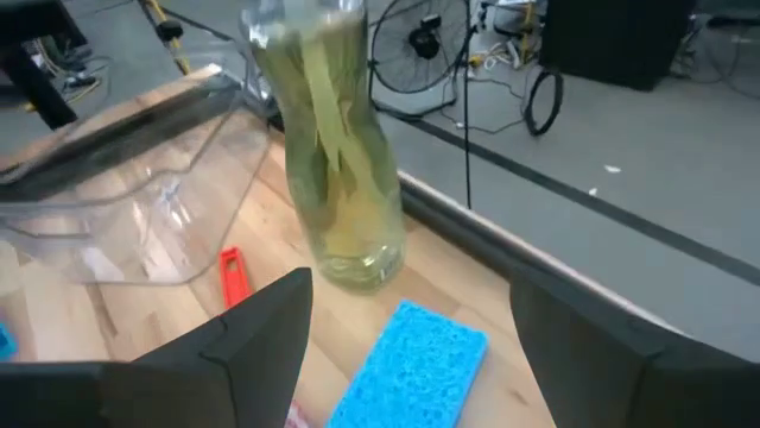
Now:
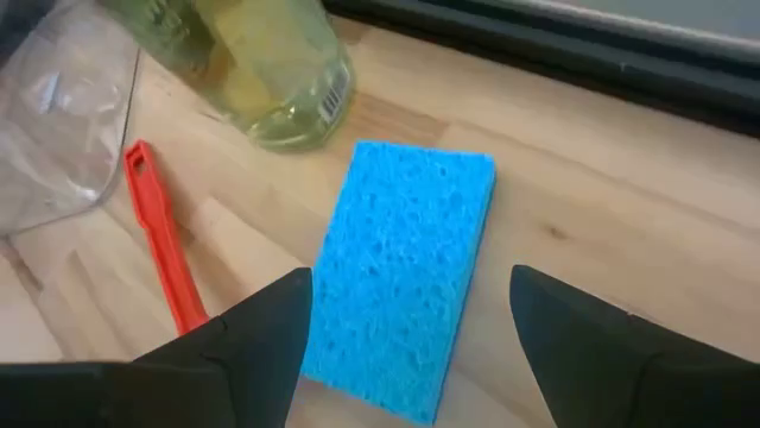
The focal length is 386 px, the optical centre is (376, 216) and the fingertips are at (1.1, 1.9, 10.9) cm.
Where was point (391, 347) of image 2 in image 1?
out of view
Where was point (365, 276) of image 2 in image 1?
[390, 392]
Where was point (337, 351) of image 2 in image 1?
out of view
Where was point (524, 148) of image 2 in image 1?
[507, 336]
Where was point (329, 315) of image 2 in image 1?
[360, 414]
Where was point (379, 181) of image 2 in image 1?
[411, 330]
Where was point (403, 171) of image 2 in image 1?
[428, 328]
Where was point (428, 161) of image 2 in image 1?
[446, 326]
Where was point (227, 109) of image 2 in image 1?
[320, 244]
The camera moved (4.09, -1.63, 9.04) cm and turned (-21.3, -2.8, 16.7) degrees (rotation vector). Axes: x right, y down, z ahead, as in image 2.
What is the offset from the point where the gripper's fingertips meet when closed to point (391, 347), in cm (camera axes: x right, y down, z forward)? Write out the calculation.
Match in image 1: out of view, so can't triangulate
Depth ~ 14.1 cm
Right of the camera = (x - centre x) * depth / focal length = (391 - 376) * 14.1 / 386 = 0.5 cm
Down from the camera = (y - centre y) * depth / focal length = (347 - 216) * 14.1 / 386 = 4.8 cm
From the fingertips = (right, down, depth) - fingertips = (0.5, 4.8, 14.1) - (1.1, 1.9, 10.9) = (-0.6, 2.9, 3.2) cm
Between the fingers? no
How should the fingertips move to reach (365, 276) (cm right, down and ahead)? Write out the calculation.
Match in image 1: (390, 392)
Lens distortion: small
With the camera's turn undone = (390, 392) rotated by (21.3, 2.8, -16.7) degrees = (433, 227)
Shift in x = 433 - 365 = 68 px
Pixels from centre = 433 - 376 = 57 px
Depth = (focal length * move right - pixels from centre * move ahead) / shift = (386 * 4.09 - 57 * 9.04) / 68 = (1578.74 - 515.28) / 68 = 1063.46 / 68 = 15.6 cm
Right of the camera = (x - centre x) * depth / focal length = (365 - 376) * 15.6 / 386 = -0.4 cm
Down from the camera = (y - centre y) * depth / focal length = (276 - 216) * 15.6 / 386 = 2.4 cm
From the fingertips = (right, down, depth) - fingertips = (-0.4, 2.4, 15.6) - (1.1, 1.9, 10.9) = (-1.5, 0.5, 4.7) cm
Between the fingers? no
